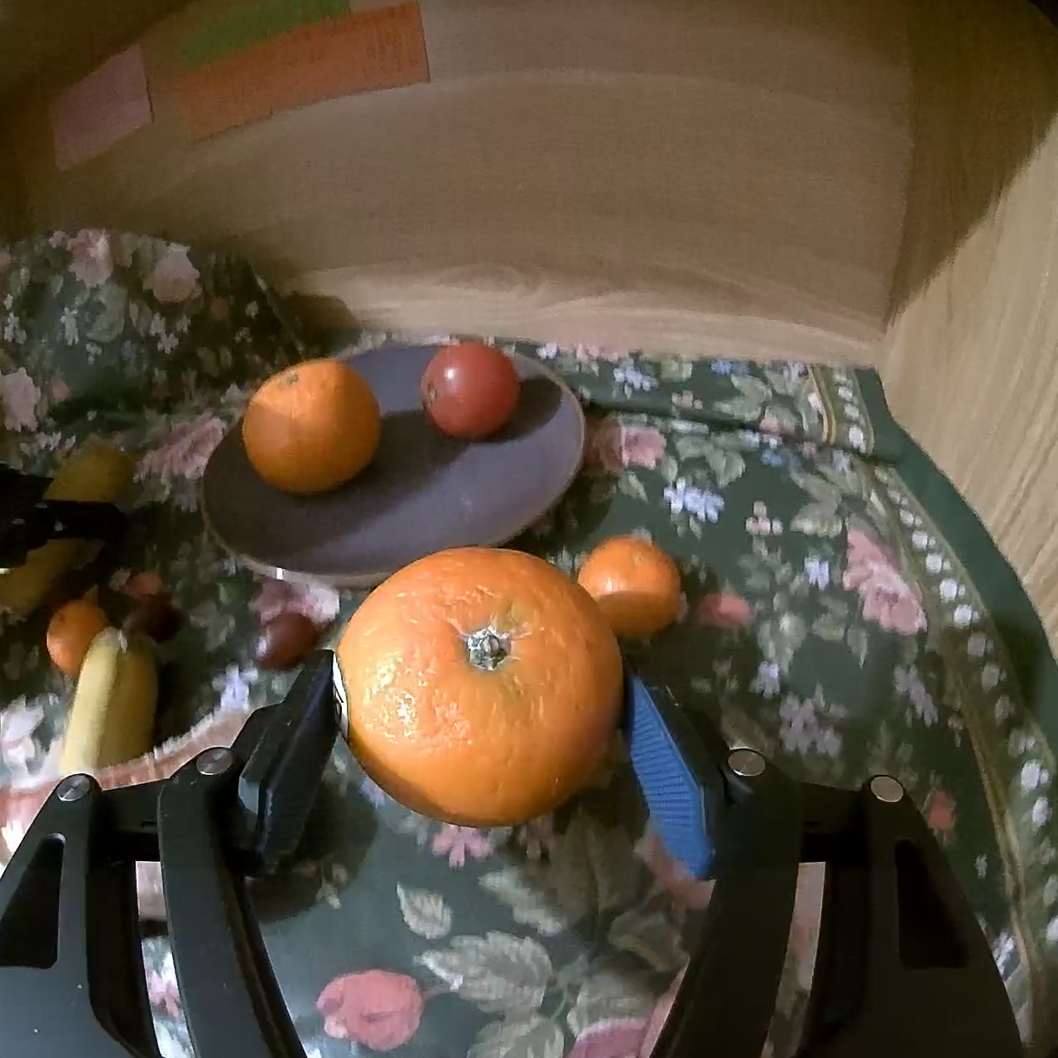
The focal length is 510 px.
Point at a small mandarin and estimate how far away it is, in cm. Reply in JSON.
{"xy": [631, 584], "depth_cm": 16.2}
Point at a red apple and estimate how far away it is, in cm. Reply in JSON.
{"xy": [469, 390], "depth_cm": 23.3}
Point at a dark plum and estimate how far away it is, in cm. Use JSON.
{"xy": [284, 638], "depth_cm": 17.4}
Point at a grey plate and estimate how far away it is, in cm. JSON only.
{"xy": [408, 509], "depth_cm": 22.6}
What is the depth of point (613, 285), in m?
0.304
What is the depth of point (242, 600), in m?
0.203
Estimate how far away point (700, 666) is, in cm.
16.5
